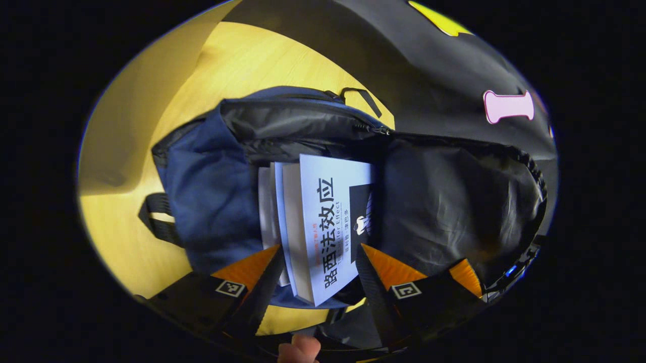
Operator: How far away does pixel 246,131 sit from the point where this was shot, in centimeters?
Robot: I'd estimate 13.8 centimeters.
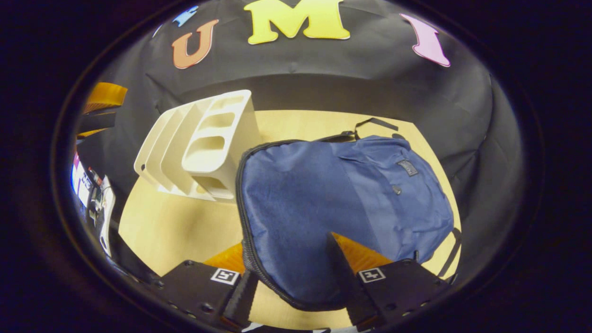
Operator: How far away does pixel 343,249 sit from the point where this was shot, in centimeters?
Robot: I'd estimate 10.2 centimeters.
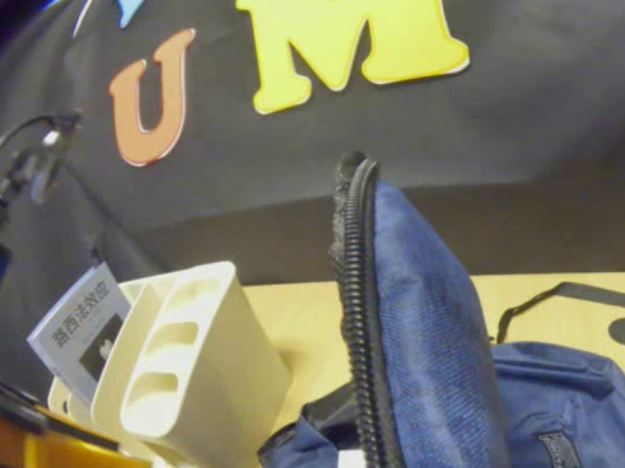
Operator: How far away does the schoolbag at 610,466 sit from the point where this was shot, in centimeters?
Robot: I'd estimate 21.5 centimeters.
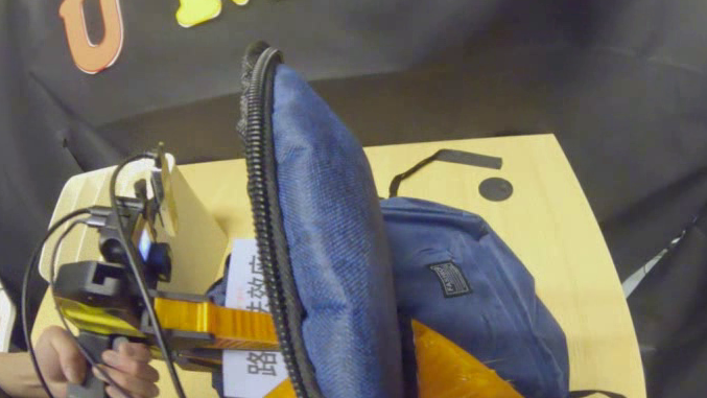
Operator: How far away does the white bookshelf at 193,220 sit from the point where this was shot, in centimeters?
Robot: I'd estimate 48.8 centimeters.
